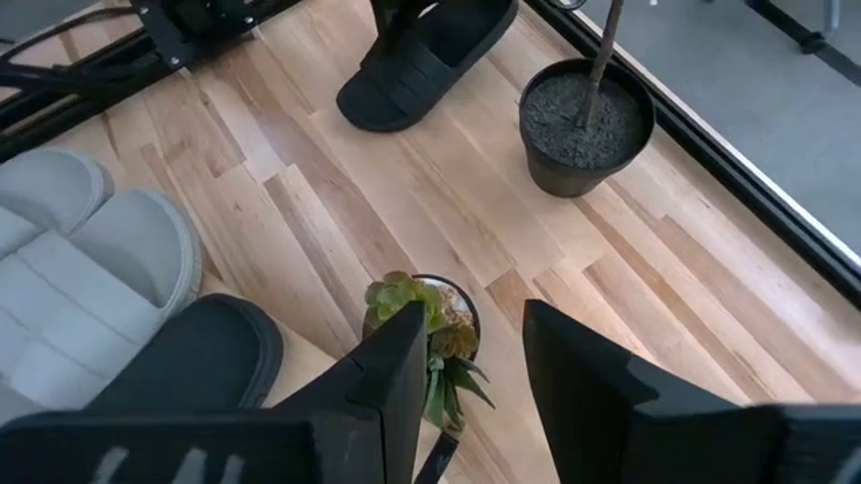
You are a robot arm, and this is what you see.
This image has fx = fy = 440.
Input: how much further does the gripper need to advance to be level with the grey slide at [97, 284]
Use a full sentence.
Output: Along the gripper's pointing direction, the grey slide at [97, 284] lies ahead of the fingertips by 14.9 centimetres.
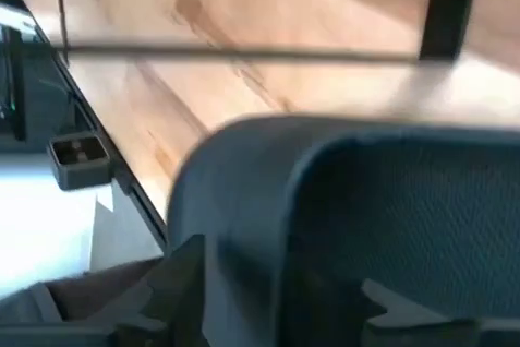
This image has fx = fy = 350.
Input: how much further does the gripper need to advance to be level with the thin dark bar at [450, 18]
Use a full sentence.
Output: Along the gripper's pointing direction, the thin dark bar at [450, 18] lies ahead of the fingertips by 2.1 centimetres.
